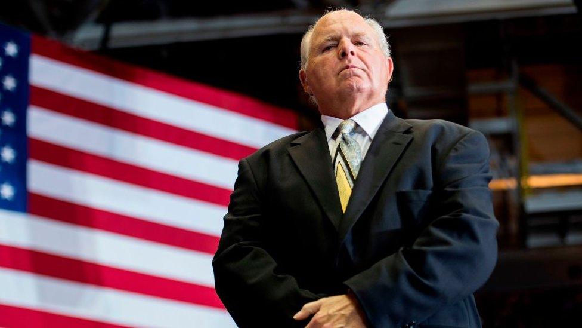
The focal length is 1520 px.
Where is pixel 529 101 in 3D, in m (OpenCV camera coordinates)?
(3.20, -0.84, 20.39)

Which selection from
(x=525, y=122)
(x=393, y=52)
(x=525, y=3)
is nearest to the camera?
(x=525, y=3)

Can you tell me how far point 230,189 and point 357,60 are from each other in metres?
5.34

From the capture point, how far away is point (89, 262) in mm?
7477

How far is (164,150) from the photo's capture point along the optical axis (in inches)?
325

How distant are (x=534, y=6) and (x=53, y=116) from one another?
10.3 feet

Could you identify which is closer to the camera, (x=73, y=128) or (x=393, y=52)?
(x=73, y=128)

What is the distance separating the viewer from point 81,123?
25.7 feet

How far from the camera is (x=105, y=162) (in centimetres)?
787

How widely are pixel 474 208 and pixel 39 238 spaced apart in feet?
15.2

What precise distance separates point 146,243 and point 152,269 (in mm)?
141

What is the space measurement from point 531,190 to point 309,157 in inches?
504

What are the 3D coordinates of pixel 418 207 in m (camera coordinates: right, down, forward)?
(0.25, 0.08, 2.95)

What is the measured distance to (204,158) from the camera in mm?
8477

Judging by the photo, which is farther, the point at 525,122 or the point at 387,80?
the point at 525,122

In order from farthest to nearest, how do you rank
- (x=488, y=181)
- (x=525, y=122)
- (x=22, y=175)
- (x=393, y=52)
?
(x=525, y=122) > (x=393, y=52) > (x=22, y=175) > (x=488, y=181)

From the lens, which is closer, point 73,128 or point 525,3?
point 73,128

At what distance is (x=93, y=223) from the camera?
7.58m

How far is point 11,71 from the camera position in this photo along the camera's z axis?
295 inches

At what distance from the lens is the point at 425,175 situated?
9.85 ft

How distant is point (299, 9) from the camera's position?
9250 mm

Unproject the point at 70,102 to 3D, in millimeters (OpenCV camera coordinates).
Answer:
(-1132, -316, 7820)

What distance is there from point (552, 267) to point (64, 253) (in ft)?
23.9
